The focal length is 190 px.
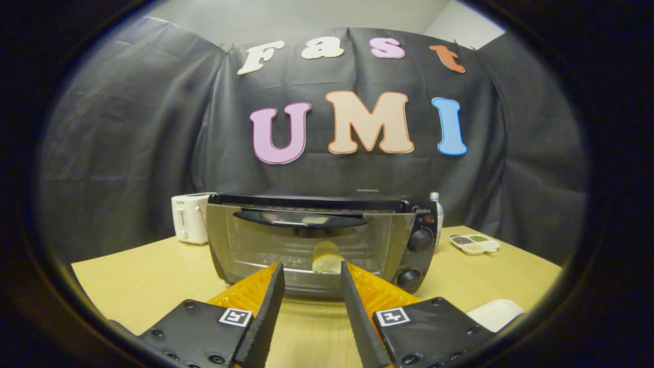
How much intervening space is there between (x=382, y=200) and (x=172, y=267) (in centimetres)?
48.9

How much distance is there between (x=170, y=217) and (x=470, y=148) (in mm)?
1482

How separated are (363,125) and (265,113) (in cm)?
45.4

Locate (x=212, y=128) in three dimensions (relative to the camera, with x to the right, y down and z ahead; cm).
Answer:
(-59.7, -34.4, 81.5)

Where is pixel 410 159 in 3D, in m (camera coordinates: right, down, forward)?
(0.333, -0.114, 0.691)

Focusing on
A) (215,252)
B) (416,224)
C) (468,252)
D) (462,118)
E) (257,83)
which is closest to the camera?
(416,224)

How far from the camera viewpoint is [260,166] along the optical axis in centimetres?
80.1

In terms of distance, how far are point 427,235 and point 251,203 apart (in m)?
0.248

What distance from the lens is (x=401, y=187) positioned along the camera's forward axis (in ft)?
2.306

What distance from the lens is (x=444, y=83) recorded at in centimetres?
64.1

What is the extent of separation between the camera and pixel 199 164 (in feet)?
2.692

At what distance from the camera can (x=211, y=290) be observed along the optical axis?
0.811 feet

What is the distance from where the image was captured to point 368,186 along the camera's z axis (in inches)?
28.35

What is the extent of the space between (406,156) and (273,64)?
0.887m

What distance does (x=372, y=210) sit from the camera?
233mm

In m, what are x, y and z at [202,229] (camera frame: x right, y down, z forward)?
(-0.367, 0.149, 0.446)

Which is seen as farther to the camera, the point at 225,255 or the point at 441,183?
the point at 441,183

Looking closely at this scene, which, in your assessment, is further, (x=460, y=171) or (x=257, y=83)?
(x=257, y=83)

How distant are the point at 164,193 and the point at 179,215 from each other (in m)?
0.432

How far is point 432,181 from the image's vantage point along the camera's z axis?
0.685 metres

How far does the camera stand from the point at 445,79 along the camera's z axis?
63.9 centimetres

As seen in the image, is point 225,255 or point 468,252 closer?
point 225,255

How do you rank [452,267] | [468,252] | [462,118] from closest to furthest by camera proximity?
[452,267] → [468,252] → [462,118]
